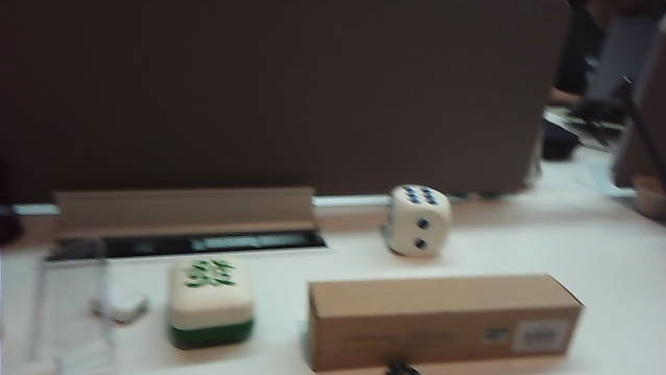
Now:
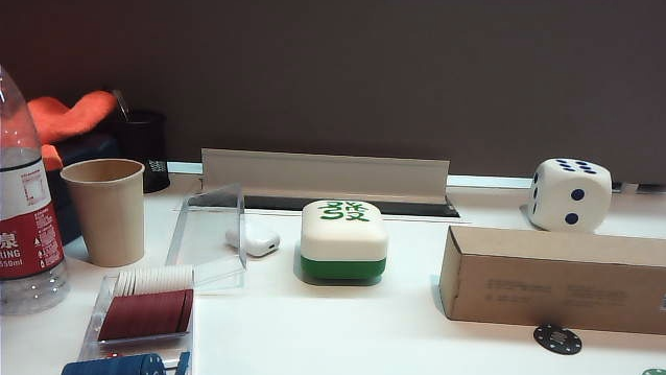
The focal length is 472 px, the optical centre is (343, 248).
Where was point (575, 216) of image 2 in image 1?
[423, 242]
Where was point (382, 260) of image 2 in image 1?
[250, 321]
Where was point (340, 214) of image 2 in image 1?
[205, 279]
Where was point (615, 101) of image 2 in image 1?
[454, 127]
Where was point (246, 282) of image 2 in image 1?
[116, 358]
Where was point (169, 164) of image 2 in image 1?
[18, 207]
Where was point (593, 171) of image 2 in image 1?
[434, 201]
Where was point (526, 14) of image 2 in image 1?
[372, 53]
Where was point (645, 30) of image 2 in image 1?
[476, 65]
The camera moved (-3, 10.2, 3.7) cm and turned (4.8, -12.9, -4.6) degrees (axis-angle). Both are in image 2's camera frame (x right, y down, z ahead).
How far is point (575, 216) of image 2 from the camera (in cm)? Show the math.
Same point in image 1: (423, 242)
Lens distortion: small
Corrected for the turn = (423, 242) rotated by (-4.8, 12.9, 4.6) degrees = (538, 294)
Shift in y = 294 − 216 = 78 px
Pixels from centre = 294 − 248 = 46 px
Depth = (focal length × move down − pixels from centre × move ahead) / shift = (472 × 10.2 − 46 × 3.7) / 78 = (4814.4 − 170.2) / 78 = 4644.2 / 78 = 59.5 cm
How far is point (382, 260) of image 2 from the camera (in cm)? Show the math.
Same point in image 1: (250, 321)
Lens distortion: small
Corrected for the turn = (250, 321) rotated by (-4.8, 12.9, 4.6) degrees = (350, 357)
Shift in y = 357 − 260 = 97 px
Pixels from centre = 357 − 248 = 109 px
Depth = (focal length × move down − pixels from centre × move ahead) / shift = (472 × 10.2 − 109 × 3.7) / 97 = (4814.4 − 403.3) / 97 = 4411.1 / 97 = 45.5 cm
